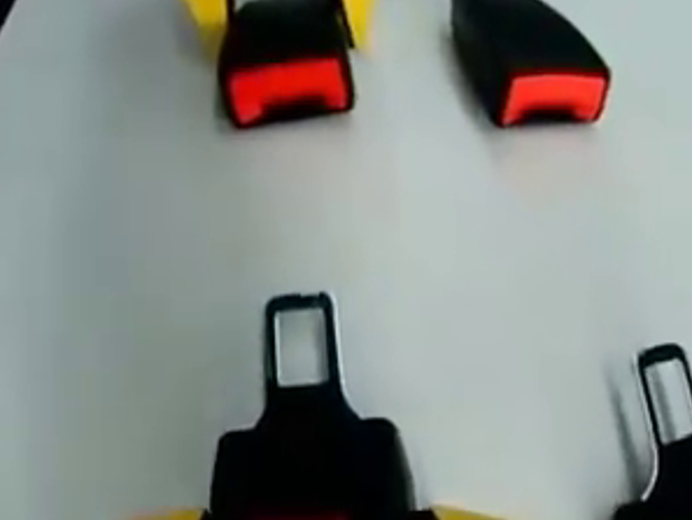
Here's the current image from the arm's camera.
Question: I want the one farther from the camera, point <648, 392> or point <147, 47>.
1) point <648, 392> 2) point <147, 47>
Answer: 2)

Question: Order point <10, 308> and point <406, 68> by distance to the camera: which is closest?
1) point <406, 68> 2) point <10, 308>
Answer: 2)

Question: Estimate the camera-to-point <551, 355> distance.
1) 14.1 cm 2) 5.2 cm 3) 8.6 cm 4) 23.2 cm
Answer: 1)

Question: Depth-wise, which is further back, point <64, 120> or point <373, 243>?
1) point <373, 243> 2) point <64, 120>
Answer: 2)

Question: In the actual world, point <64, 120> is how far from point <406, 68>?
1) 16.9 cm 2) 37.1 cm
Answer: 1)

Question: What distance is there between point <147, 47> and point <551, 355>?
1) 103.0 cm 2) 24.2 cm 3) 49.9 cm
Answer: 2)

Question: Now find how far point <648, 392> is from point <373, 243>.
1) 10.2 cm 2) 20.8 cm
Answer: 1)

